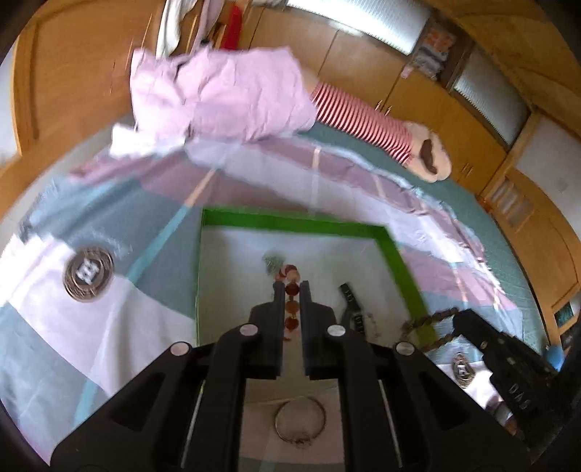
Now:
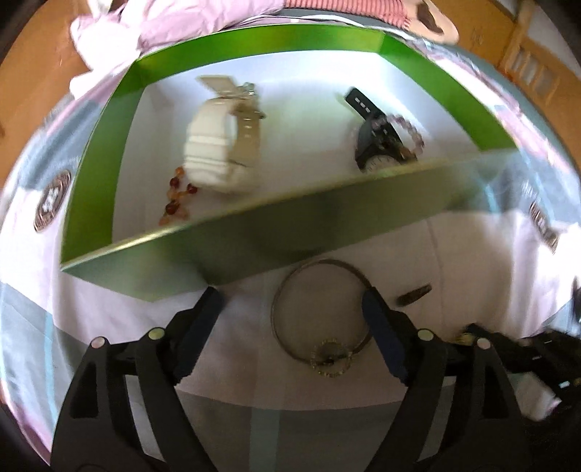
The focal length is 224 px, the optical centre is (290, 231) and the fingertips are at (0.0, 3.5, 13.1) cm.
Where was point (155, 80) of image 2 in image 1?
[220, 224]
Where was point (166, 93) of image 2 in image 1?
[224, 236]
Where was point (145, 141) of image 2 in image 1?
[208, 272]
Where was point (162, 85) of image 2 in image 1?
[224, 229]
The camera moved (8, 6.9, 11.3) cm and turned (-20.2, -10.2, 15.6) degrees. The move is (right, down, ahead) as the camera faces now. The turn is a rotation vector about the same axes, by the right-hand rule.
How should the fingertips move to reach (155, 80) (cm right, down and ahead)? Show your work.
In image 1: (220, 224)
Lens distortion: too large to triangulate
Depth ~ 15.4 cm
Right of the camera ~ -13.4 cm
Down from the camera ~ -14.9 cm
From the fingertips = (right, down, depth) - fingertips = (-13.4, -14.9, 15.4) - (0.0, 3.5, 13.1) = (-13.4, -18.4, 2.3) cm
If I closed now, would that point be between the fingertips? no
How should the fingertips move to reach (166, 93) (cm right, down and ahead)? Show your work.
In image 1: (224, 236)
Lens distortion: too large to triangulate
Depth ~ 17.1 cm
Right of the camera ~ -12.7 cm
Down from the camera ~ -14.1 cm
From the fingertips = (right, down, depth) - fingertips = (-12.7, -14.1, 17.1) - (0.0, 3.5, 13.1) = (-12.7, -17.6, 4.0) cm
If I closed now, would that point be between the fingertips? no
